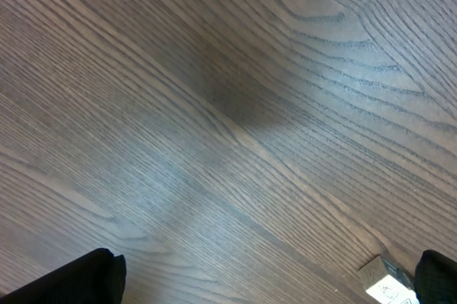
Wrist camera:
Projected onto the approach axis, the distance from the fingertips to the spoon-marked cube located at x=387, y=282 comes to 5.2 in.
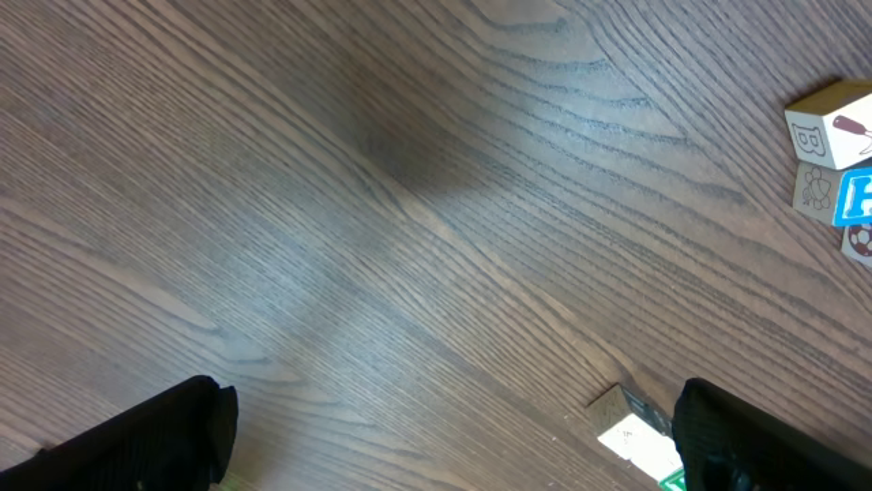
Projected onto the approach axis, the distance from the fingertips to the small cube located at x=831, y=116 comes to 5.6 in.
